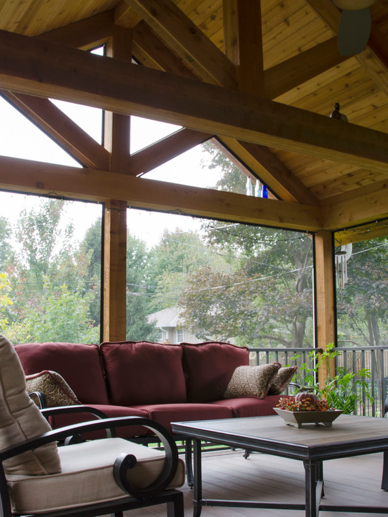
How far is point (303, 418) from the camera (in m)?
2.785
